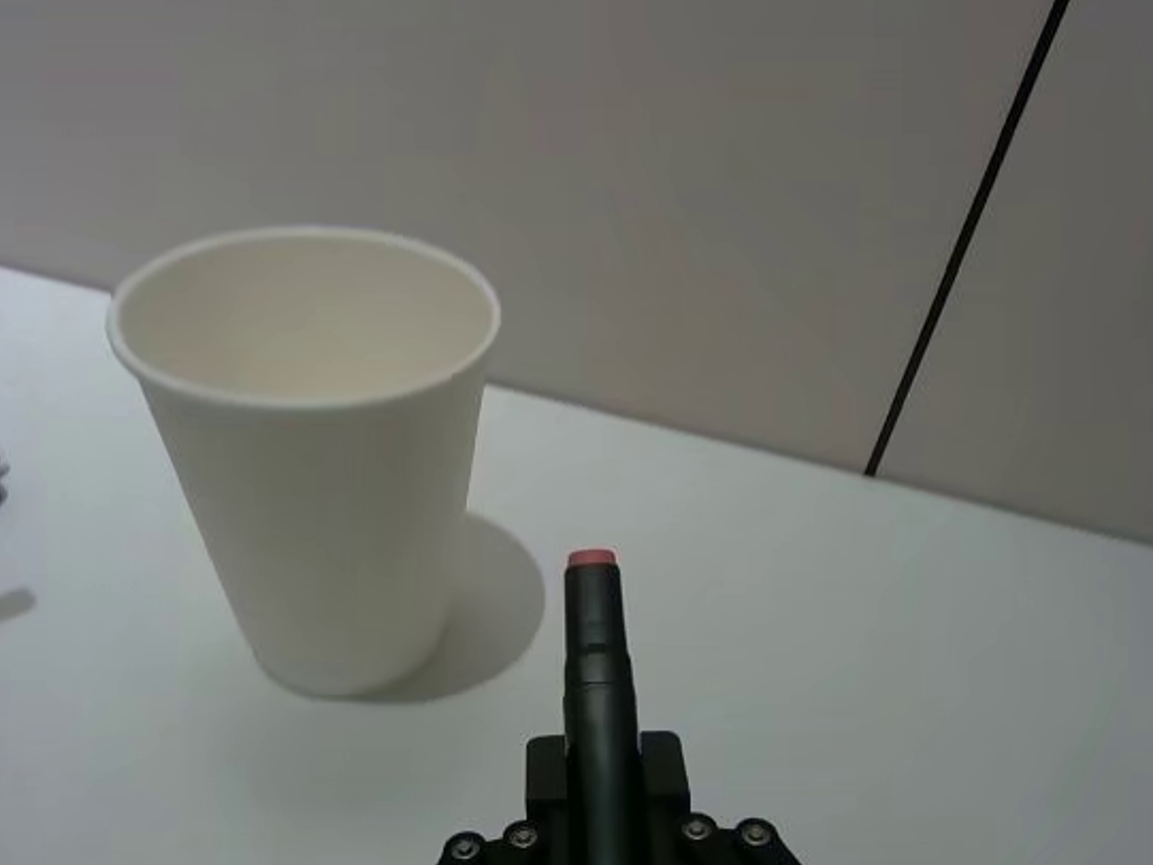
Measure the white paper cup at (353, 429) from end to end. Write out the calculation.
Physical span ≈ 12.3 cm
Edges: (262, 230), (442, 624)
Span in pixels = sqrt((442 - 262)^2 + (624 - 230)^2) = 433 px
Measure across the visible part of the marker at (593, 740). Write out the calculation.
Physical span ≈ 1.3 cm
Edges: (567, 742), (637, 737)
Span in pixels = sqrt((637 - 567)^2 + (742 - 737)^2) = 70 px
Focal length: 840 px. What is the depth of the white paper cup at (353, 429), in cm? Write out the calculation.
Distance = focal length * physical span / span in pixels = 840 * 12.3 / 433 = 23.9 cm
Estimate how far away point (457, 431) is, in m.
0.203
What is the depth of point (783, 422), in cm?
35.6
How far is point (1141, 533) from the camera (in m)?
0.340
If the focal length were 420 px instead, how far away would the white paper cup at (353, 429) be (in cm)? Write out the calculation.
Distance = focal length * physical span / span in pixels = 420 * 12.3 / 433 = 11.9 cm
